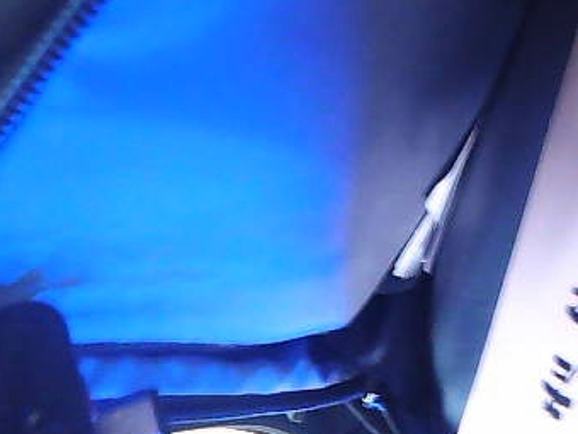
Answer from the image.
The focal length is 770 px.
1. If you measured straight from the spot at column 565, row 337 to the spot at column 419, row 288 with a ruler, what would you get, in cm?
It comes to 9.5 cm.
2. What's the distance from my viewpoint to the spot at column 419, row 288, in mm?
Roughly 318 mm.
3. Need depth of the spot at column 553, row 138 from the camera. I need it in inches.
Estimated at 9.8 in.
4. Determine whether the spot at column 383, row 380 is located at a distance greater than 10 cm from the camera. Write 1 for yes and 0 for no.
1
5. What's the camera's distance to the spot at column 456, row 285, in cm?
Somewhere near 29.2 cm.
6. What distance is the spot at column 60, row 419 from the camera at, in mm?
About 156 mm.
